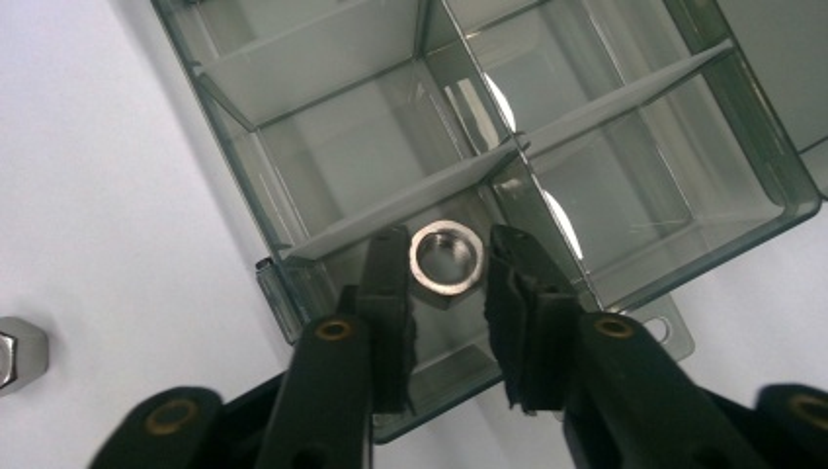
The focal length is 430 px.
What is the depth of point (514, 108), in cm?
14.6
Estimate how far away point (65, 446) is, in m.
0.130
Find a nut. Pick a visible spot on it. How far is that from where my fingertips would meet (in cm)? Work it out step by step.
Where the fingertips would meet: pixel (446, 259), depth ≈ 11.2 cm
Nut: pixel (24, 341), depth ≈ 12.3 cm
Forward = object depth - fingertip depth = 12.3 - 11.2 = 1.1 cm
Right of the fingertips ≈ -12.3 cm
Down from the fingertips ≈ 2.5 cm
Distance = √(forward² + right² + down²) = √(1.1² + (-12.3)² + 2.5²) = 12.6 cm
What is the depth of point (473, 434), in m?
0.138
